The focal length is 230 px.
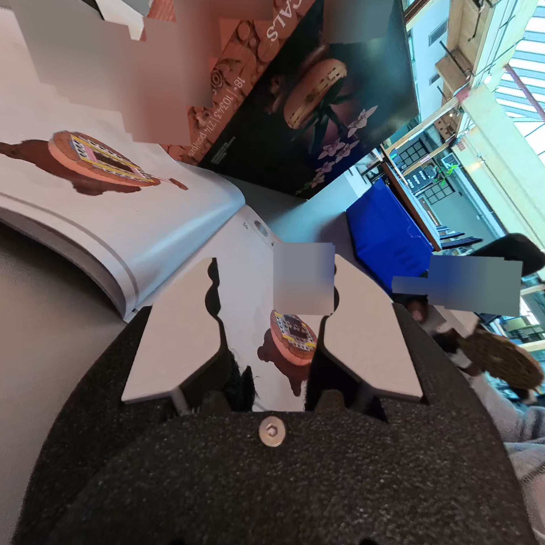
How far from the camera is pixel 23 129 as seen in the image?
0.414 feet

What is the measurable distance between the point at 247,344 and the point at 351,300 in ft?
0.31

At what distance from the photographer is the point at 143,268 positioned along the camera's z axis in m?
0.12

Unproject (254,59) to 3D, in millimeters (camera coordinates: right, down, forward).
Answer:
(-12, -138, 148)

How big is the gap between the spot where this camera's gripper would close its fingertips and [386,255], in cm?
35.7

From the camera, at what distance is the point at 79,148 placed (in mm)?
142

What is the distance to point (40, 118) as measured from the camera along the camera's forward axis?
136 mm

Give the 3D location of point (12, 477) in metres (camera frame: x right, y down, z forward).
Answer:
(-0.086, 0.067, 0.075)

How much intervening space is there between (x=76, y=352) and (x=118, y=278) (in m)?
0.04

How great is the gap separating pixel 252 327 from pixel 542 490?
30.3 cm

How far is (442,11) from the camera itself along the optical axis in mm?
4198

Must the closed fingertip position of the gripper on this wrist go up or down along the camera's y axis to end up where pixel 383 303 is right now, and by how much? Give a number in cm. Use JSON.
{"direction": "down", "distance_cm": 2.1}

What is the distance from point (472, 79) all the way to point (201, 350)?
726.8 cm

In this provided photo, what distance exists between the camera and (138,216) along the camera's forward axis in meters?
0.14

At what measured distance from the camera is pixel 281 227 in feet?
0.95

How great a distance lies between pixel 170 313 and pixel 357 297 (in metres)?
0.07

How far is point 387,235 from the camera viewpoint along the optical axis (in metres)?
0.40

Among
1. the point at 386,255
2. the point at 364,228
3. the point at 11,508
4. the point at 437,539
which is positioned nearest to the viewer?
the point at 437,539

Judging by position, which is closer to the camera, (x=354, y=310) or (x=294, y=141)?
(x=354, y=310)

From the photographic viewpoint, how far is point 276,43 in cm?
14.5

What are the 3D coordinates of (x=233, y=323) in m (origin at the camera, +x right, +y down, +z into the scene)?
(-0.028, 0.036, 0.161)

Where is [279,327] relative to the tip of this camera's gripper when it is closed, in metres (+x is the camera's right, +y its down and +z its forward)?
(0.006, 0.056, 0.053)

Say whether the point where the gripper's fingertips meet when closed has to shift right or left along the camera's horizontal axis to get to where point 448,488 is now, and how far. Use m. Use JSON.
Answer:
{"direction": "right", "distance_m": 0.032}

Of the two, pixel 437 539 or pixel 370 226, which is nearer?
pixel 437 539

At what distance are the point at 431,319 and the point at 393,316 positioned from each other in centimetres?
15.2

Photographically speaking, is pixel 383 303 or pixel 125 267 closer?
pixel 383 303

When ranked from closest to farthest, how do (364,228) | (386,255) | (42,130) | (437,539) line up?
(437,539) < (42,130) < (386,255) < (364,228)
